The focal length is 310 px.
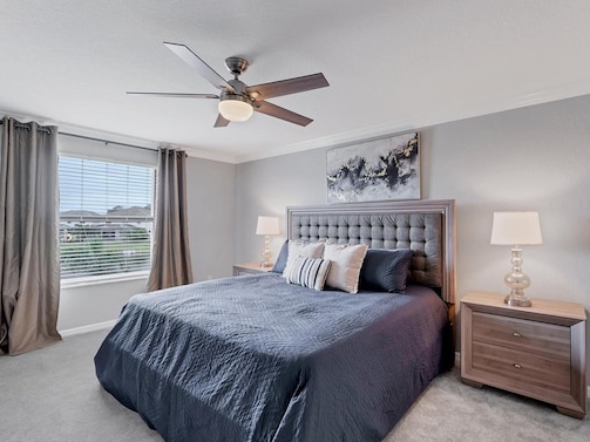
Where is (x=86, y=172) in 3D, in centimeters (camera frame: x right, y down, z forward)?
(-248, -58, 389)

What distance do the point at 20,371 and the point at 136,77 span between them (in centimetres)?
267

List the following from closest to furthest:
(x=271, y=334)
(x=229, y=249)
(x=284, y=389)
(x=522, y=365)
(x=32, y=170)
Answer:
1. (x=284, y=389)
2. (x=271, y=334)
3. (x=522, y=365)
4. (x=32, y=170)
5. (x=229, y=249)

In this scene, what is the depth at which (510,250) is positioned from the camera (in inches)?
97.9

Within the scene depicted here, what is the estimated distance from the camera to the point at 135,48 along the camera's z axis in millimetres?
1964

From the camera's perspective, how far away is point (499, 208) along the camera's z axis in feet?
8.36

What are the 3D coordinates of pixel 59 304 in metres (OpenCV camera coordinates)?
(-2.56, 0.91, 3.59)

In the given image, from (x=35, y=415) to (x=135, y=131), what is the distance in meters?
2.89

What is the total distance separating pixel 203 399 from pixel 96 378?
5.32 ft

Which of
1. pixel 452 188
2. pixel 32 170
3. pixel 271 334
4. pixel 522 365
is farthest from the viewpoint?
pixel 32 170

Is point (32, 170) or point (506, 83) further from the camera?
point (32, 170)

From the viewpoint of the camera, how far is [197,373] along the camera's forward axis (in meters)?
1.72

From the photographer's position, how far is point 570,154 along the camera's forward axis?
2.22 m

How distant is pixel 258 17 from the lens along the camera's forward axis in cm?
160

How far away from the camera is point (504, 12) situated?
4.86 feet

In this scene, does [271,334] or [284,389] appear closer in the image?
[284,389]

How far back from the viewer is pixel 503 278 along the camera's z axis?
8.24 ft

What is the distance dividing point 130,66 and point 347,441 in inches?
103

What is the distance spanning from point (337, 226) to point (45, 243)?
10.3ft

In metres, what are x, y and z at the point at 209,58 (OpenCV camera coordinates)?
(-0.55, -1.06, 2.04)

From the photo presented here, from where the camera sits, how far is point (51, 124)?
3477 millimetres

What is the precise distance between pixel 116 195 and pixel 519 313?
4.49 metres

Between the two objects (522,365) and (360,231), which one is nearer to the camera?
(522,365)
